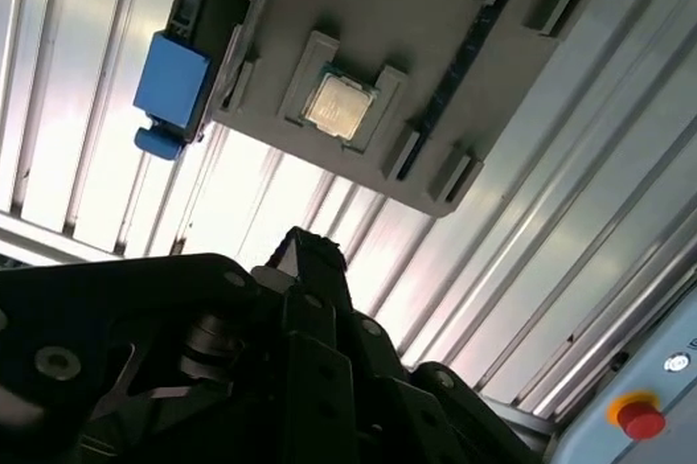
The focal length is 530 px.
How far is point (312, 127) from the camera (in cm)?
33.2
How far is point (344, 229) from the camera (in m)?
0.38
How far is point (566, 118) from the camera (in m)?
0.34
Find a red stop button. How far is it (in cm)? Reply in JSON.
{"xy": [642, 422], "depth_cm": 39.1}
